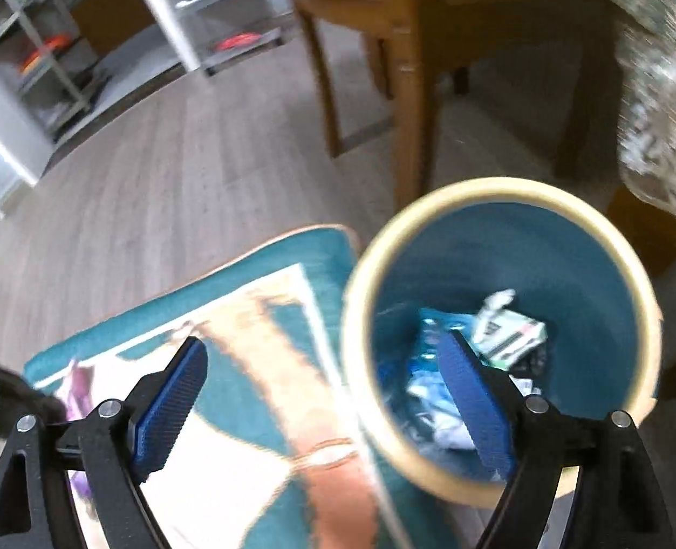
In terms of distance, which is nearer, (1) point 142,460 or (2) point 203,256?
(1) point 142,460

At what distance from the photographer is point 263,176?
2.346 ft

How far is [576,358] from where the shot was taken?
0.944 ft

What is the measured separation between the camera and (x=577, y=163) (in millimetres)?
544

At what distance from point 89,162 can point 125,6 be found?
2139 millimetres

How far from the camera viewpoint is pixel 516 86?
0.680 meters

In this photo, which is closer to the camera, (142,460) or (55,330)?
(142,460)

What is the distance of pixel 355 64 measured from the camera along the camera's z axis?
0.864 metres

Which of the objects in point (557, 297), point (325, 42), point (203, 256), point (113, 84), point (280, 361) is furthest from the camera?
point (113, 84)

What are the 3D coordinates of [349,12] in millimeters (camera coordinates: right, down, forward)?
(15, -261, 257)

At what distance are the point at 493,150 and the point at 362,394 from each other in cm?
60.5

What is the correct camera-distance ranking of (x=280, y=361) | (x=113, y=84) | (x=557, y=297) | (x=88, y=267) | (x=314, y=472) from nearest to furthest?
(x=314, y=472) < (x=280, y=361) < (x=557, y=297) < (x=88, y=267) < (x=113, y=84)

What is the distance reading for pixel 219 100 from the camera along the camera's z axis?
3.128ft

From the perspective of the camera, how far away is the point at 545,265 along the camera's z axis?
0.302 meters

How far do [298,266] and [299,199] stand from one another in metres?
0.391

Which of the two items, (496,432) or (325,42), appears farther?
(325,42)

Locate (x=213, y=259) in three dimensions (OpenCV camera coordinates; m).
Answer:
(-0.250, -0.028, 0.639)

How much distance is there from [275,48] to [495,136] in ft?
3.071

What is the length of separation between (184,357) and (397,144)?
336mm

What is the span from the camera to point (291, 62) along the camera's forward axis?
0.961m

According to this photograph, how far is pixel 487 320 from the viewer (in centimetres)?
37.2

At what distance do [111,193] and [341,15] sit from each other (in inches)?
37.27

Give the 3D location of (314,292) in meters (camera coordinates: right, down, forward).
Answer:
(-0.020, 0.015, 0.282)
